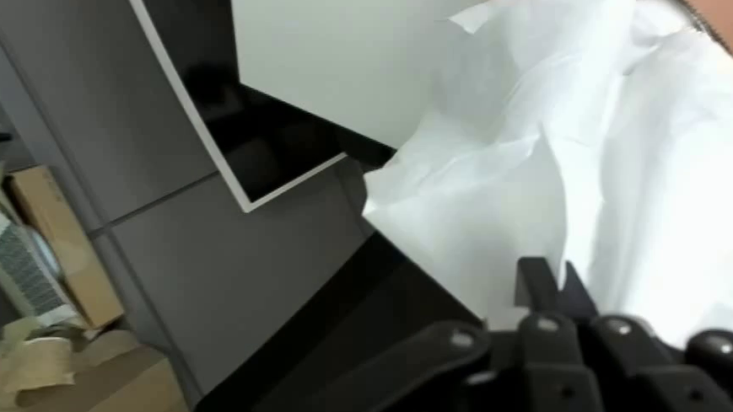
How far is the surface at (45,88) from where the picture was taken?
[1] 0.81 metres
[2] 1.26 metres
[2] 1.26 metres
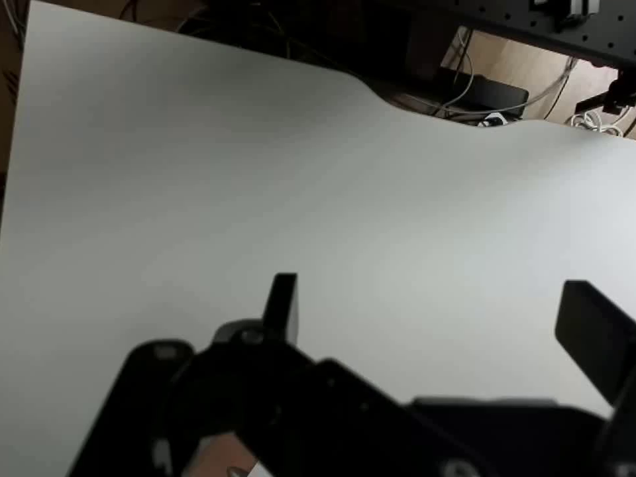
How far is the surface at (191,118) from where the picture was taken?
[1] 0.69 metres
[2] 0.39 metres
[1] 0.69 metres
